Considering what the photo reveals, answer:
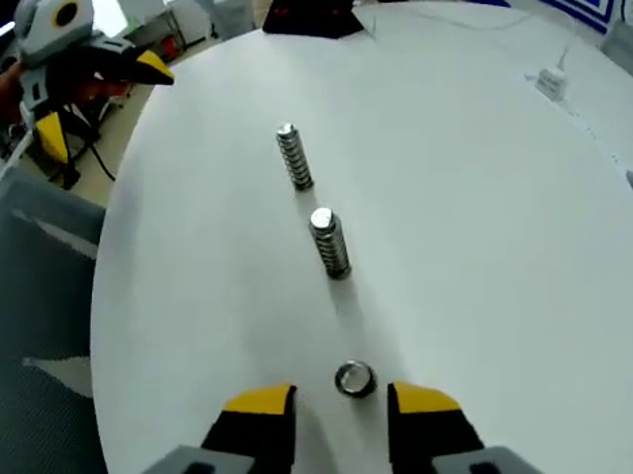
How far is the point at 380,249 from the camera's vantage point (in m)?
0.184

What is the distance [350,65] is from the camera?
33.1cm

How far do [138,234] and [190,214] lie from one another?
0.213 feet

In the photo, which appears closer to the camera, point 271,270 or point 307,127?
point 271,270

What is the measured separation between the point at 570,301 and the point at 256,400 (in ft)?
0.653

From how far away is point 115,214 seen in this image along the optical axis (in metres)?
0.273

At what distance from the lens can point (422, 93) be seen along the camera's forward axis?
270mm

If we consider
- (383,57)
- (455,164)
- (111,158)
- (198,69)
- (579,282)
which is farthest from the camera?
(111,158)

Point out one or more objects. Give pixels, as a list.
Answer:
- grey chair (27,323)

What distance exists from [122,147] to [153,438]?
2653 millimetres

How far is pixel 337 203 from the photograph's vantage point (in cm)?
21.1

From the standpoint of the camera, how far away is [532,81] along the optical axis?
268 mm

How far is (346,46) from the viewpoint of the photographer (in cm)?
37.4

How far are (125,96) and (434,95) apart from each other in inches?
161.37

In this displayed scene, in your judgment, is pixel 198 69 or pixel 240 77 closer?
pixel 240 77

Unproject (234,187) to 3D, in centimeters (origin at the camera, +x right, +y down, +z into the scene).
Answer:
(-7.3, -4.5, 24.3)

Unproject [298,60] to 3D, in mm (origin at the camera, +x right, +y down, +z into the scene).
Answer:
(-33, -268, 371)

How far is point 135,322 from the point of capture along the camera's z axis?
193 mm
